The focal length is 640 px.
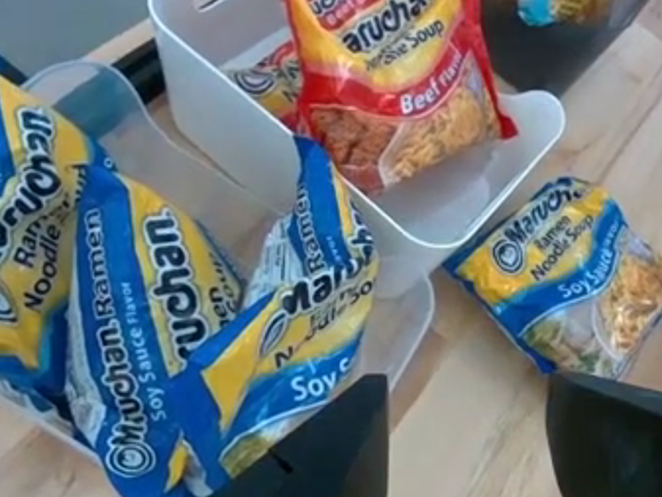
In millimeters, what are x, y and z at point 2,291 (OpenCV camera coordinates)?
(-114, 16, 238)

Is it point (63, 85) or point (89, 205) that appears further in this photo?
point (63, 85)

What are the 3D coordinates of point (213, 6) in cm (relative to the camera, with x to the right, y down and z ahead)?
(-6.2, -13.0, 36.3)

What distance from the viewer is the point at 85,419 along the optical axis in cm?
23.8

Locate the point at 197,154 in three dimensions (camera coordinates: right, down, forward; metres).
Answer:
(-0.076, -0.054, 0.385)

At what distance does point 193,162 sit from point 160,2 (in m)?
0.09

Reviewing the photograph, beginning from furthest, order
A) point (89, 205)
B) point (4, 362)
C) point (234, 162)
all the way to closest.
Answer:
point (234, 162) > point (89, 205) > point (4, 362)

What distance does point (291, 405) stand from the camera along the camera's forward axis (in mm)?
243

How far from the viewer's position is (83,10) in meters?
1.36

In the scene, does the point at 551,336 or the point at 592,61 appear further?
the point at 592,61

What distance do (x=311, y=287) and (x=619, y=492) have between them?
0.16m

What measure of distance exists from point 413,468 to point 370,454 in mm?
253

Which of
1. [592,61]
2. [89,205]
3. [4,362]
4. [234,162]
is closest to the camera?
[4,362]

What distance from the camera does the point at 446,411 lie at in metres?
0.34

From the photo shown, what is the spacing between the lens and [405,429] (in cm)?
32.9

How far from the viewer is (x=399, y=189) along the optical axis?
38.2 cm

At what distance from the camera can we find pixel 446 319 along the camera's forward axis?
36.6 centimetres

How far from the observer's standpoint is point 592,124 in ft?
1.55

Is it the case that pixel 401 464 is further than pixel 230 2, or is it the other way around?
pixel 230 2

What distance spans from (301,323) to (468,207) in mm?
193

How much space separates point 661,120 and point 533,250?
0.734ft

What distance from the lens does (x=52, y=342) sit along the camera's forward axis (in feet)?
0.81

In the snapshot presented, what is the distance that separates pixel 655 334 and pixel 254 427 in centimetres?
28.7
